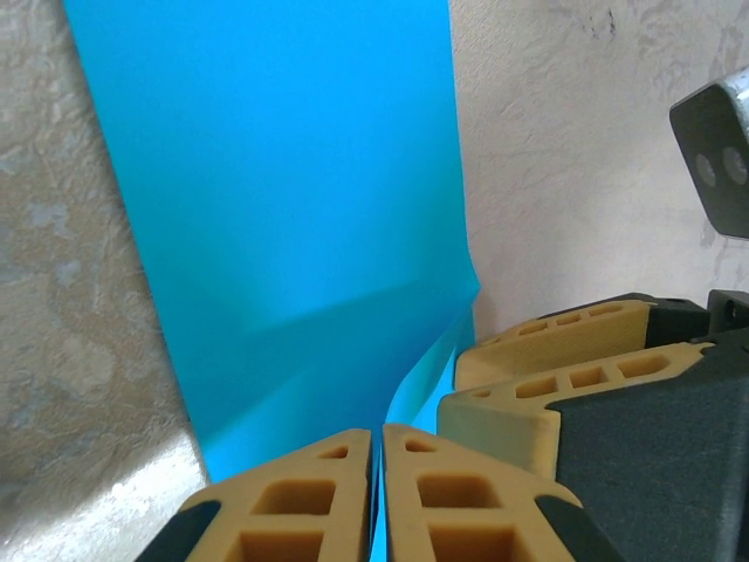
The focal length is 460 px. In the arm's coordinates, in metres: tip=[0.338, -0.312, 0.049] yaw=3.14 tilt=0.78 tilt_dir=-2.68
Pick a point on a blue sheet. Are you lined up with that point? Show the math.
Blue sheet: pixel (282, 131)
Spot straight below the gripper: (297, 401)
Error right in the image ≈ -0.004 m
Error up in the image ≈ 0.065 m
Image right, in the arm's axes = (cos(yaw), sin(yaw)) = (cos(3.14), sin(3.14)) = (-1.000, 0.002)
Image up, in the arm's axes = (-sin(yaw), cos(yaw)) = (-0.002, -1.000)
Move = error right × image right + error up × image up = -0.004 × (-1.000, 0.002) + 0.065 × (-0.002, -1.000) = (0.004, -0.065) m
Target = tip + move = (0.338, -0.312) + (0.004, -0.065) = (0.342, -0.377) m
Distance to move = √(0.004² + (-0.065)²) = 0.065 m
Lined up (within 0.02 m)? 0.065 ≥ 0.02, so no
